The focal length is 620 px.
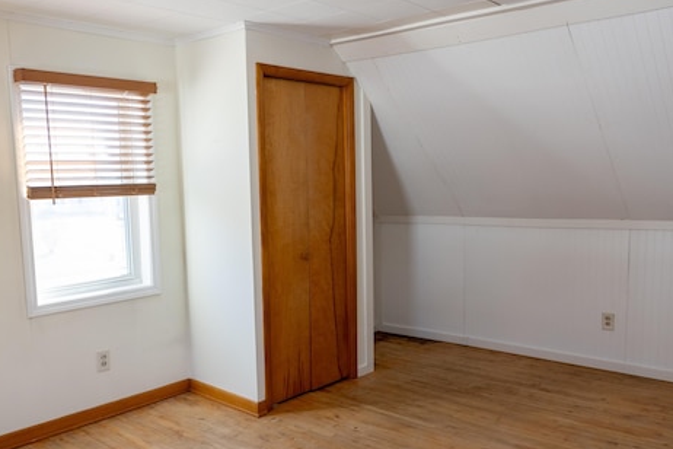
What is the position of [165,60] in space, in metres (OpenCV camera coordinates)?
(-1.00, -0.95, 3.60)

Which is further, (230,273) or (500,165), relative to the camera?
(500,165)

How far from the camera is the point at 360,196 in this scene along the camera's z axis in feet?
13.1

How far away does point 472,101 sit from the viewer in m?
3.72

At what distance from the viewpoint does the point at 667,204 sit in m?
3.82

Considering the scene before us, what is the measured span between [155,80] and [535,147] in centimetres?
230

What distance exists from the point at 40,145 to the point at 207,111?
91 centimetres

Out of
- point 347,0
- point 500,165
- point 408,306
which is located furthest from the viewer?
point 408,306

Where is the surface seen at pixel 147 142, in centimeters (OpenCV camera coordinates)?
(-108, -47, 352)

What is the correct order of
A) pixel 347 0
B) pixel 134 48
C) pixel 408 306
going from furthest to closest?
pixel 408 306, pixel 134 48, pixel 347 0

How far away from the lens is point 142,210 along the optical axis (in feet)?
11.7

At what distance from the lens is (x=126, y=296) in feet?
11.3

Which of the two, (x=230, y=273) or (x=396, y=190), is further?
(x=396, y=190)

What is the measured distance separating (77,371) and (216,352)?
0.77m

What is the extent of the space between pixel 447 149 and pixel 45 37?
2483mm

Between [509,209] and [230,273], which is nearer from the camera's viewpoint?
[230,273]

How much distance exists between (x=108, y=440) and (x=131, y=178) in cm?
141

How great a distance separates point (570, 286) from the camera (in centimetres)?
430

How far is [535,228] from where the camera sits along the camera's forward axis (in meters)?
4.41

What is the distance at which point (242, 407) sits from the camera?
3.48 m

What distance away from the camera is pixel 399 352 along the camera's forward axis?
465 cm

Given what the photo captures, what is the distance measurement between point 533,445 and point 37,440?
2.50 meters

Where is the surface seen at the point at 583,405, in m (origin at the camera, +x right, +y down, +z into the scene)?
(1.39, 1.02, 3.54)
